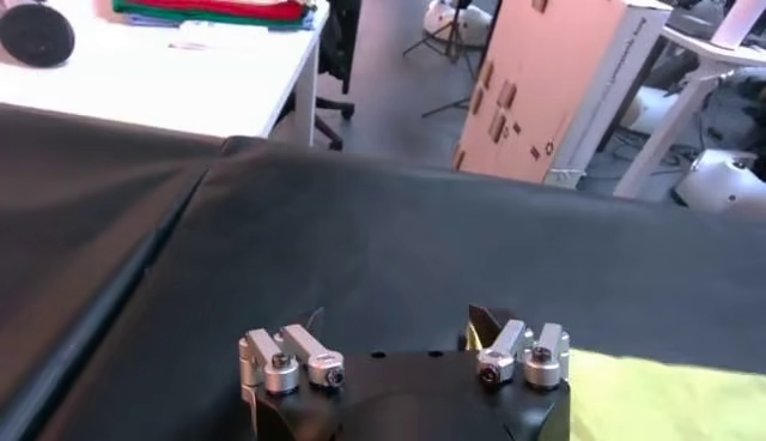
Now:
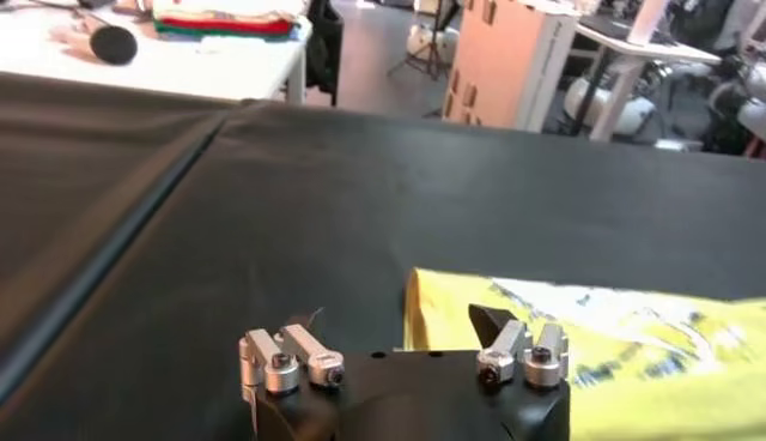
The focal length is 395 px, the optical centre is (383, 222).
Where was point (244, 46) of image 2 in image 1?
[240, 37]
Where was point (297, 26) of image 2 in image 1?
[312, 10]
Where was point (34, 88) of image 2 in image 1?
out of view
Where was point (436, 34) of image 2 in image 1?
[458, 12]
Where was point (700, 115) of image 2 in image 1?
[743, 117]
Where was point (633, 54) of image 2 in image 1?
[719, 59]
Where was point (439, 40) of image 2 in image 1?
[461, 18]
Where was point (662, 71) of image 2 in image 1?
[725, 73]
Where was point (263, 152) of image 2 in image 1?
[259, 266]
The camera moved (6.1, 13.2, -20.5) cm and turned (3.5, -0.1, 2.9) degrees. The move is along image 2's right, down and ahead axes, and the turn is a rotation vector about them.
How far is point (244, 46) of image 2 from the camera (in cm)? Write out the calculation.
Match in image 1: (240, 37)
Lens distortion: small
Without the rotation = (240, 37) rotated by (-3.5, 0.1, -2.9) degrees = (236, 73)
Disparity in y = 73 - 46 = 27 px
Pixels from centre = 73 - 222 = -149 px
Depth = (focal length * move down - pixels from centre * move ahead) / disparity = (395 * 13.2 - (-149) * (-20.5)) / 27 = (5214 - 3054.5) / 27 = 2159.5 / 27 = 80.0 cm
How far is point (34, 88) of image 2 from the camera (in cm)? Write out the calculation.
Match in image 1: out of view, so can't triangulate
Depth ≈ 52.6 cm
